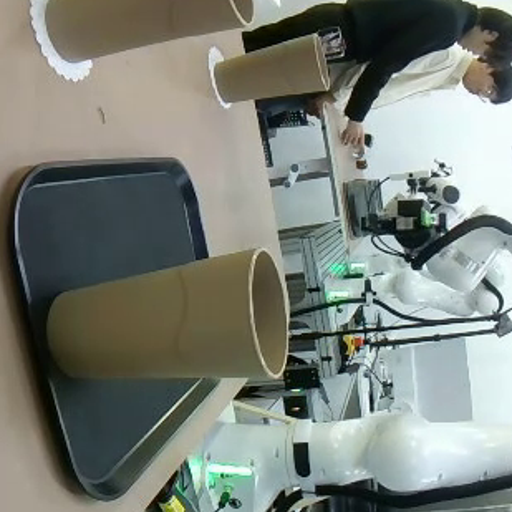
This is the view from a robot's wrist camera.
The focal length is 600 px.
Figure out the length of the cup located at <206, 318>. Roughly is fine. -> 17 cm
